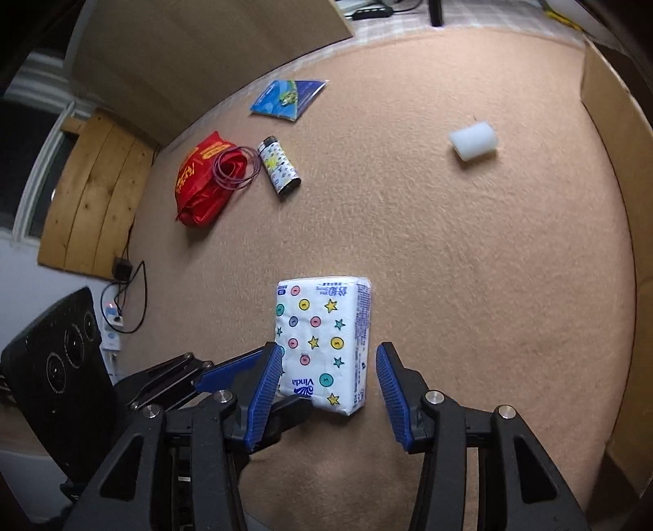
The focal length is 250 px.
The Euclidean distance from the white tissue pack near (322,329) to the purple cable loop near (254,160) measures 0.202 m.
